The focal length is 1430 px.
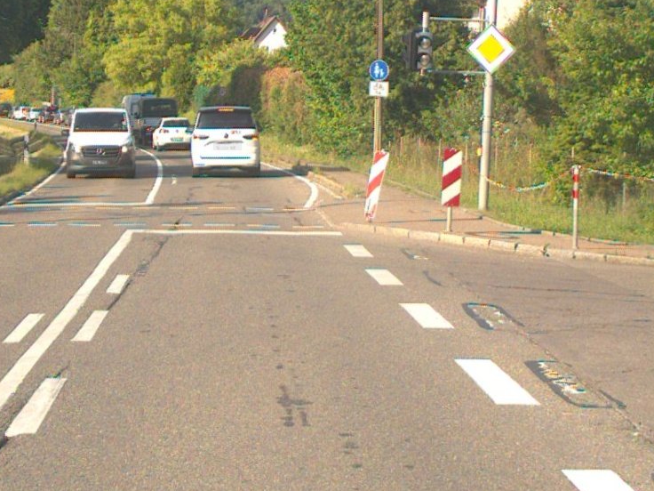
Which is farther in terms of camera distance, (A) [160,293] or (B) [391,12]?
(B) [391,12]

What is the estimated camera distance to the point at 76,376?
28.9 feet

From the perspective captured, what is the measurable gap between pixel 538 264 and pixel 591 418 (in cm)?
968

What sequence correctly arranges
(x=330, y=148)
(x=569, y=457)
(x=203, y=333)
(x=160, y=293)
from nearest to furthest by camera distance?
(x=569, y=457) < (x=203, y=333) < (x=160, y=293) < (x=330, y=148)

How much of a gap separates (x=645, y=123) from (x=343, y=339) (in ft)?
40.0

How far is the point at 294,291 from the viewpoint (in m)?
13.5

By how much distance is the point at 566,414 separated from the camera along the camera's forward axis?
7932 mm

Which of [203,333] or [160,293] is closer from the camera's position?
[203,333]

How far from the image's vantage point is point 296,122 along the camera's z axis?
6244 cm

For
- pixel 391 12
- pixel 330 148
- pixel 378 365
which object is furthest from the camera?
pixel 330 148

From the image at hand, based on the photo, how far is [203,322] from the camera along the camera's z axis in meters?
11.2

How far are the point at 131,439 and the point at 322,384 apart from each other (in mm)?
1770

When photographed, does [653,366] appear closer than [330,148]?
Yes

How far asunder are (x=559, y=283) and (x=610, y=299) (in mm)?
1217

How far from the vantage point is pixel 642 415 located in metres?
7.90

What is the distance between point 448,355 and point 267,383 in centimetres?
164

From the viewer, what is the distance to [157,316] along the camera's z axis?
11.6 m

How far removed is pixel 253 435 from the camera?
7195 mm

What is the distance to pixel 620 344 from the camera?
10.7 m

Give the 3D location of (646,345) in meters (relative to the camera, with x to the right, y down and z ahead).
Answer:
(2.32, 0.69, 10.75)

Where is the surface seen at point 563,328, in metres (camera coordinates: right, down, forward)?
(1.81, 0.60, 11.28)

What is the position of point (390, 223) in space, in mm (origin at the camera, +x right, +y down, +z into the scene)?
(909, -301, 20861)

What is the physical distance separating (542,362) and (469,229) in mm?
10836
